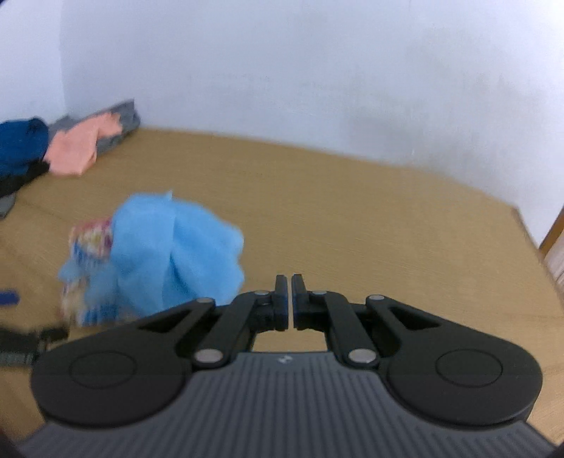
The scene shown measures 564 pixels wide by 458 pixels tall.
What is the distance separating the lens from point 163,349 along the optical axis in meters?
0.060

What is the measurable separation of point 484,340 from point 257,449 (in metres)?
0.067

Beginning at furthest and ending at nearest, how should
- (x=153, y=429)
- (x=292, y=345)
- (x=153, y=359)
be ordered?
(x=292, y=345), (x=153, y=359), (x=153, y=429)

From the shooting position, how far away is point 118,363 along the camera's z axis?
0.051 m

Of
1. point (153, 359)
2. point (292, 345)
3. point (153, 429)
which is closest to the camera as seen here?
point (153, 429)

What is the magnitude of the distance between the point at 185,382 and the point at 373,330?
65 mm

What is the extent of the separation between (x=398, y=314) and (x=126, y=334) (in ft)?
0.295

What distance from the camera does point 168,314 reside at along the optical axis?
0.082 m

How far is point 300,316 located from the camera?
10.3 centimetres

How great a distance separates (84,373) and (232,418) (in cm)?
4.1

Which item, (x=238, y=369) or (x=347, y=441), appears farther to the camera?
(x=238, y=369)

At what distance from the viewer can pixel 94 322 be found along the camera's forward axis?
0.900 feet

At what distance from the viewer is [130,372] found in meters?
0.049

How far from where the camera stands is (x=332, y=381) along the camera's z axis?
0.052 m

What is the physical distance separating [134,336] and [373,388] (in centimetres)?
6.5

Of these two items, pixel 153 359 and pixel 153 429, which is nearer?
pixel 153 429

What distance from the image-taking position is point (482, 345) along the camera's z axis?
0.055 meters

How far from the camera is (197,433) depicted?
3.6 centimetres

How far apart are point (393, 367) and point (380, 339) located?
1.02 inches

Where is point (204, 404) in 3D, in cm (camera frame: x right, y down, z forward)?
(-1.7, 3.3, 4.4)

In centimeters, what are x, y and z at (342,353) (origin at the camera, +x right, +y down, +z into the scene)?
(1.4, 2.9, 6.1)

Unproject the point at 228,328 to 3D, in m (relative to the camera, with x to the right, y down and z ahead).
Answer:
(-0.018, 0.027, 0.075)
